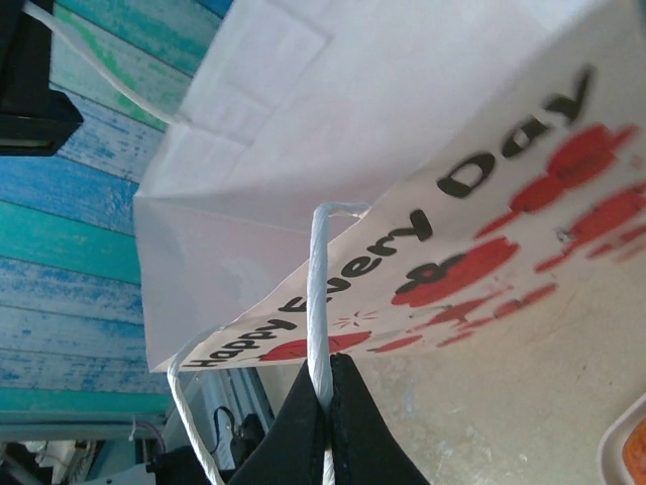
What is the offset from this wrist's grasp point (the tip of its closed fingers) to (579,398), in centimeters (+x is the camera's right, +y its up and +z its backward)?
(17.8, -7.8, -17.7)

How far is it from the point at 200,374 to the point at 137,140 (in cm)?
43.3

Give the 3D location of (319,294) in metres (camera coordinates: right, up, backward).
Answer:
(-0.001, -0.012, -0.090)

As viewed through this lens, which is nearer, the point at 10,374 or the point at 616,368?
the point at 616,368

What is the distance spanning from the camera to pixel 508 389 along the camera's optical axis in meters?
0.311

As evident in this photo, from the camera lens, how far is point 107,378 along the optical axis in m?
0.694

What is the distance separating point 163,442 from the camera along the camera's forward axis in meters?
0.745

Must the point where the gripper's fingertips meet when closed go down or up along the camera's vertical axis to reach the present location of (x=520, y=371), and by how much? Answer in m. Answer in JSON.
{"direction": "down", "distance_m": 0.070}

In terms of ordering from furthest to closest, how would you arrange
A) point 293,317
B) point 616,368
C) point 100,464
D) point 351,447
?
point 100,464, point 616,368, point 293,317, point 351,447

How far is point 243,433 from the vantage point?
1.821 feet

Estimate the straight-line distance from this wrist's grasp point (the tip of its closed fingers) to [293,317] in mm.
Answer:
51

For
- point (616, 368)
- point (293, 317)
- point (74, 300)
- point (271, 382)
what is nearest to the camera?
point (293, 317)

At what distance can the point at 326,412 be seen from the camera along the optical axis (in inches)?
2.91

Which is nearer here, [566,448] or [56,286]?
[566,448]

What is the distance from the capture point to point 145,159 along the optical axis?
0.534 m

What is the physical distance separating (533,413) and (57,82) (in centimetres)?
57.8

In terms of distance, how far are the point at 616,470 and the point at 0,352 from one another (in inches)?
29.42

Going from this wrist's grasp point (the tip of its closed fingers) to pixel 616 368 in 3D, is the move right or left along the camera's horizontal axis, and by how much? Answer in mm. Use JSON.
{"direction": "right", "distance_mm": 195}

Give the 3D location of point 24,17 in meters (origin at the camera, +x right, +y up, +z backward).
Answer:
(-0.102, 0.076, -0.134)

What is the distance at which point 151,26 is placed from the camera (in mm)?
461

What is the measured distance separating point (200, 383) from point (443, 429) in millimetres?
510

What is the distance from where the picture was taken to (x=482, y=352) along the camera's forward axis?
33.5 centimetres

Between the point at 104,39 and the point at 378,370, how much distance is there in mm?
480

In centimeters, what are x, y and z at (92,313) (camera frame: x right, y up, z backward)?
(-36.3, -11.6, -61.7)

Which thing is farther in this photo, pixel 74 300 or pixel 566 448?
pixel 74 300

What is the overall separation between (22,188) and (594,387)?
24.66 inches

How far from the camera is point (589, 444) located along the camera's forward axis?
0.859 ft
